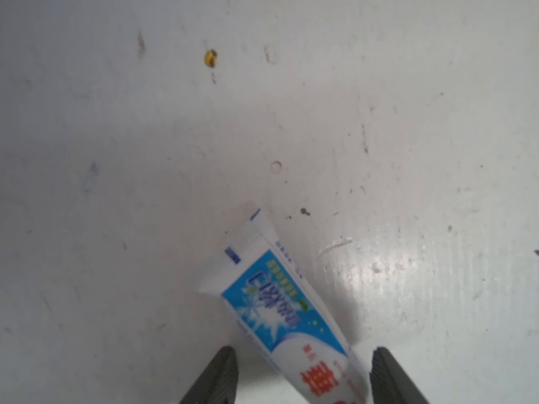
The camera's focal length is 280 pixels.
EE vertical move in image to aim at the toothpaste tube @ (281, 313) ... up
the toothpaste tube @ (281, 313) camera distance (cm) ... 9
